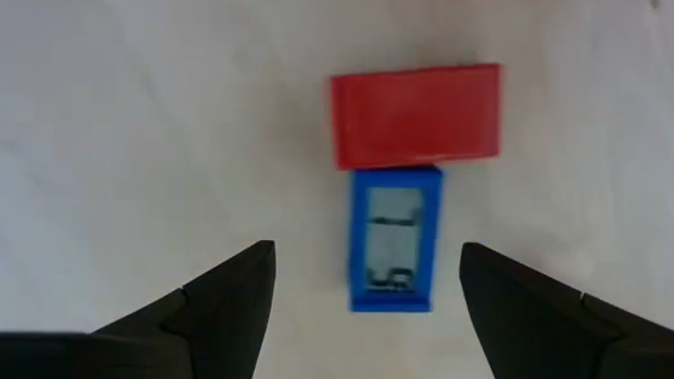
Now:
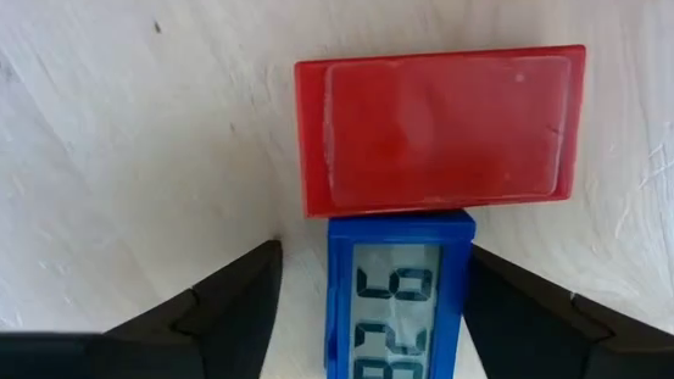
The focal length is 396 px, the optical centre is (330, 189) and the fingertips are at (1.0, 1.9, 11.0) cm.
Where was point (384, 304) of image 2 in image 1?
[387, 229]
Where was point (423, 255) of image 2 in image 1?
[411, 195]
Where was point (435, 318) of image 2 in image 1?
[419, 238]
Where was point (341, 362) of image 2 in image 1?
[359, 269]
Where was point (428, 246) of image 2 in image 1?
[414, 189]
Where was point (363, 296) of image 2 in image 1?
[374, 224]
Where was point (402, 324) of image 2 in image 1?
[399, 243]
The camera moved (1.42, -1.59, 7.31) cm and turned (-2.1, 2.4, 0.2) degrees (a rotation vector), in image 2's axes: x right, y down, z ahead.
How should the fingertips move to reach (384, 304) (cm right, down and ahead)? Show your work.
Match in image 1: (387, 229)
Lens distortion: small
Corrected for the turn = (387, 229) rotated by (2.1, -2.4, -0.2) degrees = (370, 214)
Disparity in y = 214 - 304 = -90 px
Pixels from centre = 214 - 189 = 25 px
Depth = (focal length · move down - pixels from centre · move ahead) / disparity = (396 · (-1.59) - 25 · 7.31) / (-90) = (-629.64 - 182.75) / (-90) = -812.39 / (-90) = 9.0 cm
Right of the camera = (x - centre x) · depth / focal length = (384 - 330) · 9.0 / 396 = 1.2 cm
Down from the camera = (y - centre y) · depth / focal length = (304 - 189) · 9.0 / 396 = 2.6 cm
Offset = (right, down, depth) - fingertips = (1.2, 2.6, 9.0) - (1.0, 1.9, 11.0) = (0.2, 0.7, -2.0) cm
Between the fingers? yes
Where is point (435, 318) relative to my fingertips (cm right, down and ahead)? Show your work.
Match in image 1: (419, 238)
Lens distortion: small
Corrected for the turn = (419, 238) rotated by (2.1, -2.4, -0.2) degrees = (402, 223)
Disparity in y = 223 - 318 = -95 px
Pixels from centre = 223 - 189 = 34 px
Depth = (focal length · move down - pixels from centre · move ahead) / disparity = (396 · (-1.59) - 34 · 7.31) / (-95) = (-629.64 - 248.54) / (-95) = -878.18 / (-95) = 9.2 cm
Right of the camera = (x - centre x) · depth / focal length = (435 - 330) · 9.2 / 396 = 2.4 cm
Down from the camera = (y - centre y) · depth / focal length = (318 - 189) · 9.2 / 396 = 3.0 cm
Offset = (right, down, depth) - fingertips = (2.4, 3.0, 9.2) - (1.0, 1.9, 11.0) = (1.4, 1.1, -1.8) cm
Between the fingers? yes
